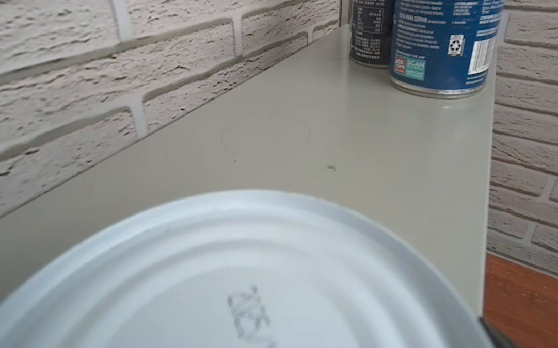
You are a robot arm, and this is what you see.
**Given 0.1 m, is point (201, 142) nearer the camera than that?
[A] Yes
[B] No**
B

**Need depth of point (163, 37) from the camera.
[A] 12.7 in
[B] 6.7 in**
A

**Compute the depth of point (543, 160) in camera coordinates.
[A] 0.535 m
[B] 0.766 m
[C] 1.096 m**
A

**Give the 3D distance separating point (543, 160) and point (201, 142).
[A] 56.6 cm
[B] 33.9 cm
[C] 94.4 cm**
A

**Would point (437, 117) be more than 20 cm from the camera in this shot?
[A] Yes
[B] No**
A

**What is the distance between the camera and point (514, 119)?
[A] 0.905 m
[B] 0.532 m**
B

